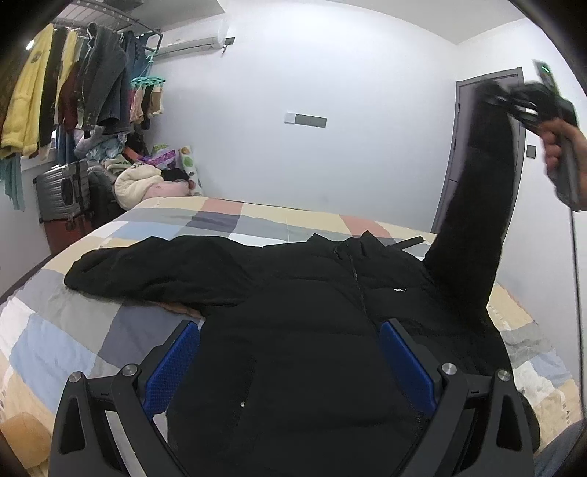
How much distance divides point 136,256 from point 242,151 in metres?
1.614

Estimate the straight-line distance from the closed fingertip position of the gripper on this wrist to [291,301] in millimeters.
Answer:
276

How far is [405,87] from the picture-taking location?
1.377m

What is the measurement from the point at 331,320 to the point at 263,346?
0.401ft

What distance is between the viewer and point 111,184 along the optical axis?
4.319 ft

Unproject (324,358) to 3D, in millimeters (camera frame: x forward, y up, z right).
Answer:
(285, -141, 46)

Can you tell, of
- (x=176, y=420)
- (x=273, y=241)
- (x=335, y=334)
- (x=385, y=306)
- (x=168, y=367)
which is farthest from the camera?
(x=273, y=241)

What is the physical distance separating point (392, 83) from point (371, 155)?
2.419 feet

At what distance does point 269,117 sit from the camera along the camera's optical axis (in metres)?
1.607

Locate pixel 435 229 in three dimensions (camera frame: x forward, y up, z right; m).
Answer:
(1.866, 0.247, 1.408)

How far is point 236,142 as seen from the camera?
170.7cm

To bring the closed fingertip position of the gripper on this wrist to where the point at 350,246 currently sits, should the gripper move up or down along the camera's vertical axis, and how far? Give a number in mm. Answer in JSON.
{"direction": "up", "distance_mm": 58}

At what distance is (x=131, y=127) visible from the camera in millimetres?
1314

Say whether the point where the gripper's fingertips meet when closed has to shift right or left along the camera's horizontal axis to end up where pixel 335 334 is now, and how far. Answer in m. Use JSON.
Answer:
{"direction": "right", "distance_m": 0.069}

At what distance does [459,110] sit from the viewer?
131.5 centimetres

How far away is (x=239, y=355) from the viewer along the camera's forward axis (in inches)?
11.25

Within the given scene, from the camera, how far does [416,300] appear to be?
430mm

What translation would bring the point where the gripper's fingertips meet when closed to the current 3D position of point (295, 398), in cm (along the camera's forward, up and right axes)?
(9.7, -13.3, 0.6)

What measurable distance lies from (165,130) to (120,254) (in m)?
1.857

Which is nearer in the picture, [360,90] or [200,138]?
[360,90]

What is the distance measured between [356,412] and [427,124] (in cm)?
221.1

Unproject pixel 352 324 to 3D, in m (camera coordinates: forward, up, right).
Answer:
(0.355, -0.115, 0.102)

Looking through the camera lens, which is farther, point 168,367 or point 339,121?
point 339,121

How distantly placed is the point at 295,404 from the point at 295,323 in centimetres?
14.8

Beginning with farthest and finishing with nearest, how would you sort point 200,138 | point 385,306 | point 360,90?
point 200,138 > point 360,90 > point 385,306

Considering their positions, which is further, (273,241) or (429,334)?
(273,241)

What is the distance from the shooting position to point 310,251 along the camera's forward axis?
0.576 metres
